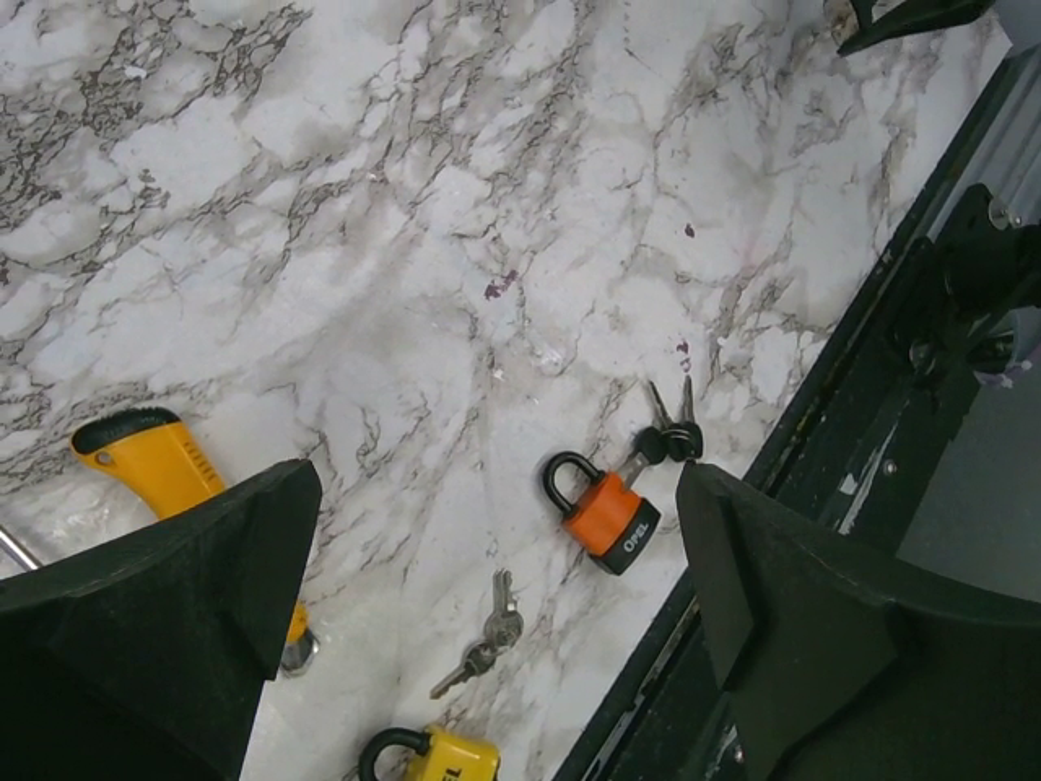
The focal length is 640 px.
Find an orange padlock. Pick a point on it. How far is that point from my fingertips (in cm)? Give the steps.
Where the fingertips would meet: pixel (496, 479), depth ≈ 14.9 cm
Orange padlock: pixel (612, 519), depth ≈ 35.7 cm
Forward = object depth - fingertip depth = 35.7 - 14.9 = 20.8 cm
Right of the fingertips ≈ 5.5 cm
Down from the fingertips ≈ 4.9 cm
Total distance = √(forward² + right² + down²) = √(20.8² + 5.5² + 4.9²) = 22.1 cm
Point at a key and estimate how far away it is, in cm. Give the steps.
Position in the image: (479, 659)
Edge pixels: (438, 699), (491, 646)
Size in the image = √((491 - 438)² + (699 - 646)²) = 75 px
Actual size ≈ 3.8 cm
Distance from the camera = focal length · actual size / size in the image = 640 · 3.8 / 75 = 32.4 cm
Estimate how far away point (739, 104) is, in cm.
45.2
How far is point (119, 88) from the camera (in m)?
0.287
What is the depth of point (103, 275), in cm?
27.9
